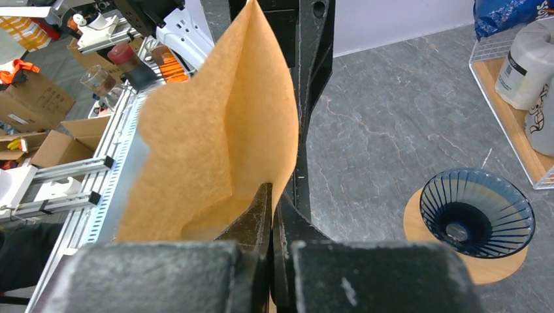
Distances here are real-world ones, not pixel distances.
Distance (the spot at column 385, row 289, the spot at column 27, row 30): 474.1 cm.
camera range to the spot at column 362, row 62: 70.1 cm.
farther of the spot at column 522, row 72 and the spot at column 385, row 289: The spot at column 522, row 72.
farther target (the spot at column 27, row 30, the spot at column 368, row 293): The spot at column 27, row 30.
